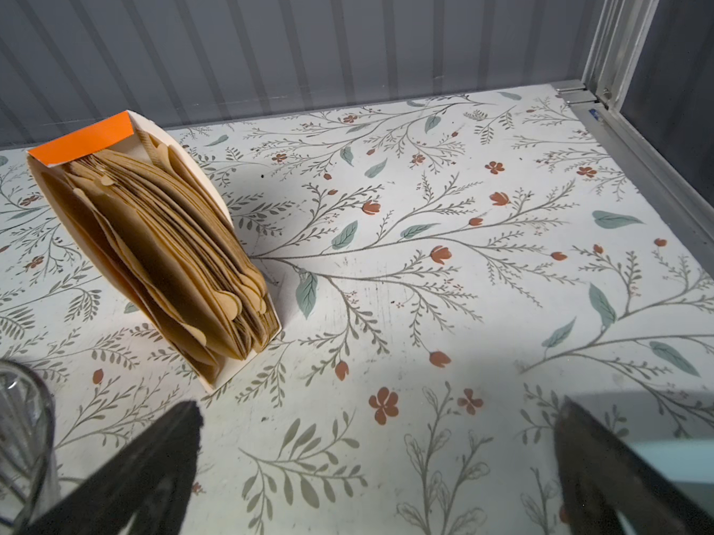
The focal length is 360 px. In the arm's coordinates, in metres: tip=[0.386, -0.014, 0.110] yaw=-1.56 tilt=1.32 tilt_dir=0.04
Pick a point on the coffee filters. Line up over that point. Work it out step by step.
Coffee filters: at (162, 242)
Spot straight below the gripper: (394, 517)
Error right in the picture ≈ -0.116 m
Error up in the picture ≈ 0.098 m
Picture right, in the arm's axes = (cos(yaw), sin(yaw)) = (cos(-1.56), sin(-1.56)) = (0.011, -1.000)
Picture up, in the arm's axes = (-sin(yaw), cos(yaw)) = (1.000, 0.011)
Move = error right × picture right + error up × picture up = -0.116 × (0.011, -1.000) + 0.098 × (1.000, 0.011) = (0.097, 0.117) m
Goal = tip + move = (0.386, -0.014) + (0.097, 0.117) = (0.483, 0.103) m
Length of the move = √(0.097² + 0.117²) = 0.152 m
Lined up before the move (within 0.02 m)? 0.152 ≥ 0.02, so no
